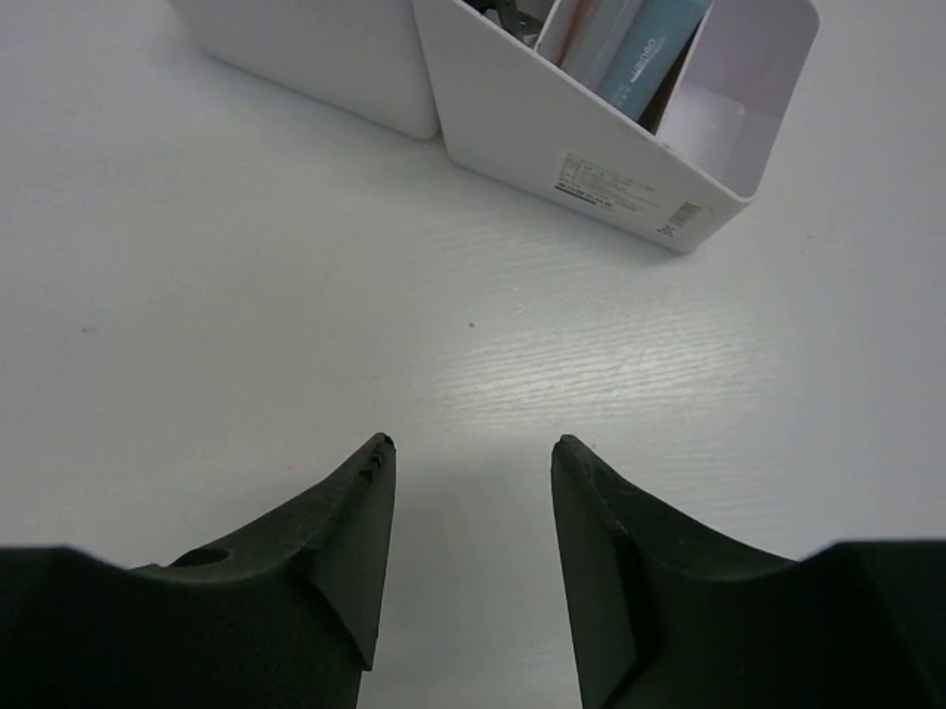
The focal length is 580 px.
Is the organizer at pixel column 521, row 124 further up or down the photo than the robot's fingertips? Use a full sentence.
The organizer at pixel column 521, row 124 is further up in the photo.
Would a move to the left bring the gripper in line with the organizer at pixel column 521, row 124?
No
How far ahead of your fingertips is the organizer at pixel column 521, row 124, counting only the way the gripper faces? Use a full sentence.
The organizer at pixel column 521, row 124 lies ahead of the gripper tips, along the gripper axis, by 15 centimetres.
